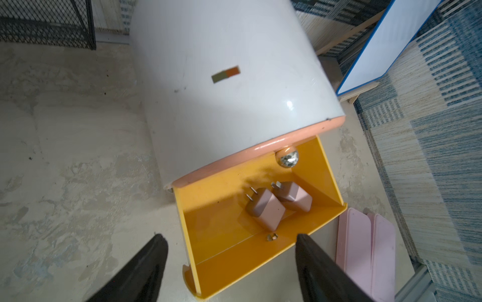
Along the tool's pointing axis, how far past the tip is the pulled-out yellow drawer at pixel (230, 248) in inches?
3.5 inches.

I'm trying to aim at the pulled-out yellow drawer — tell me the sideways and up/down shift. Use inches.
Left 0.2 inches, down 5.4 inches.

